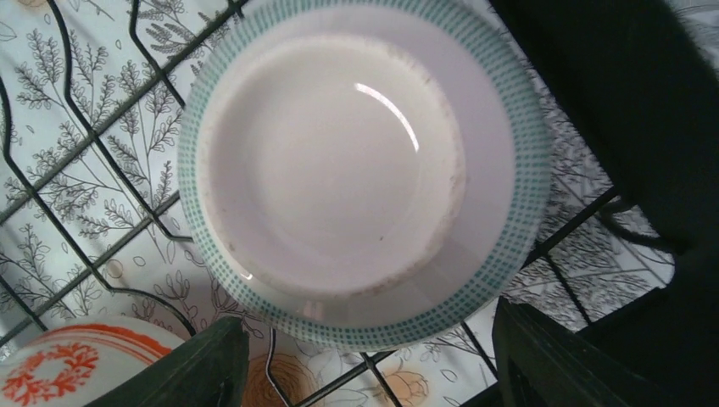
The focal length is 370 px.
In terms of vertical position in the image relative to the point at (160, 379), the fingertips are further up.
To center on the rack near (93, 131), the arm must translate left.
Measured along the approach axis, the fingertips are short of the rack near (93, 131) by 9.0 centimetres.
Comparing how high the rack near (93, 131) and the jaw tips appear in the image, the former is higher.
